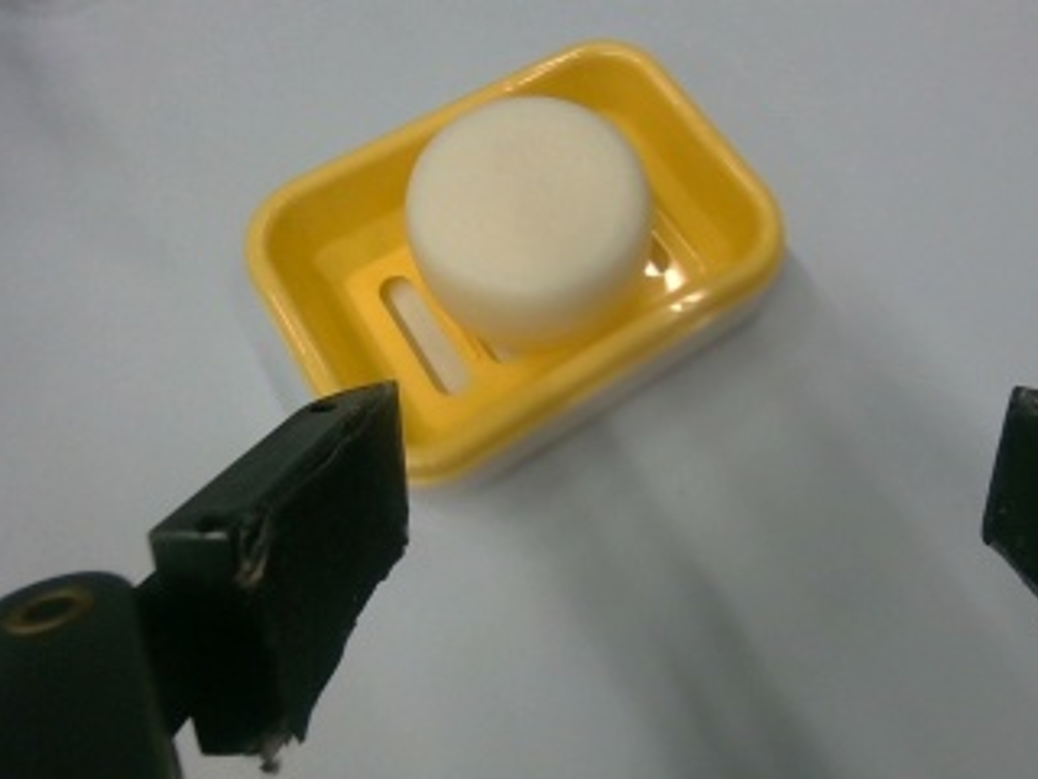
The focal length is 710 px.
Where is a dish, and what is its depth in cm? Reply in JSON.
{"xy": [695, 176], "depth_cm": 20.9}
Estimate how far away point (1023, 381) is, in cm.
21.8
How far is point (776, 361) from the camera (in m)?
0.22
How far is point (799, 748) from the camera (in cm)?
18.0
